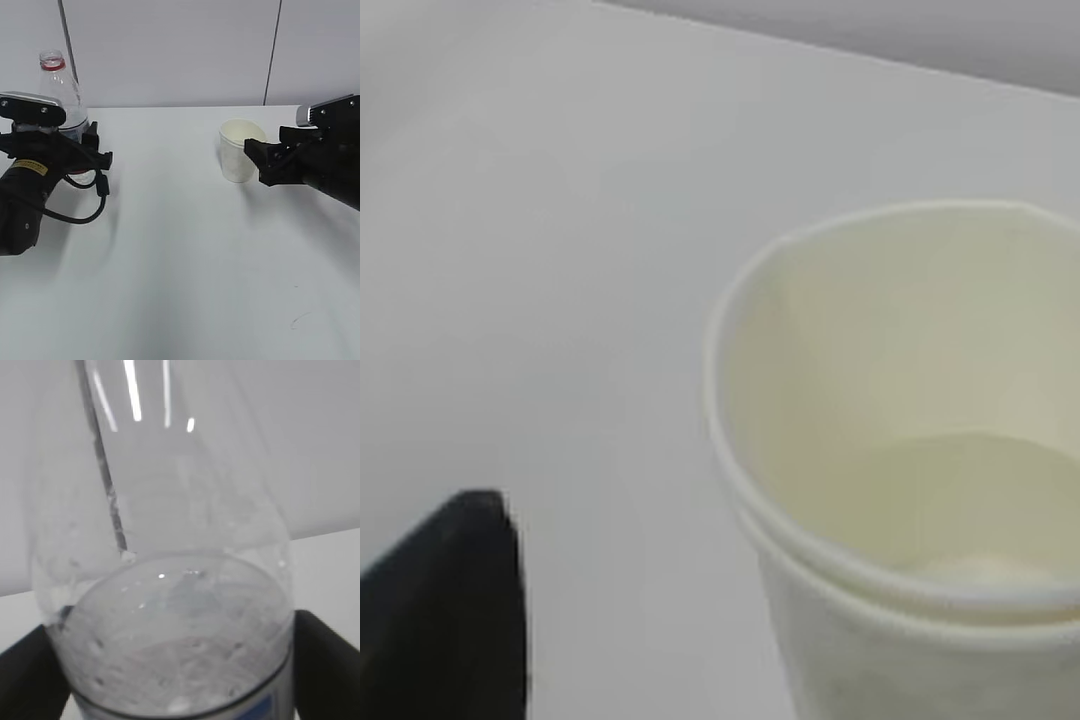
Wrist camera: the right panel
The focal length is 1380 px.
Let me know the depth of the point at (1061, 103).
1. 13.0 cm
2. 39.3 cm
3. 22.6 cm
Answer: 2.
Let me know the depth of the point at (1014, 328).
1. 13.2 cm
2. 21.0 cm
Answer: 2.
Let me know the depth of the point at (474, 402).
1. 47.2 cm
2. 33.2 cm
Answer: 2.
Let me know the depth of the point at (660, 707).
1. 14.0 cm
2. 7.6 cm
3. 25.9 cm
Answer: 3.
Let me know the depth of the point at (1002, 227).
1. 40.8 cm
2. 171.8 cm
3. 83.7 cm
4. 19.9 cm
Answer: 4.
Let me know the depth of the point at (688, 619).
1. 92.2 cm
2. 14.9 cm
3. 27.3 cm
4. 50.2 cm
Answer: 3.
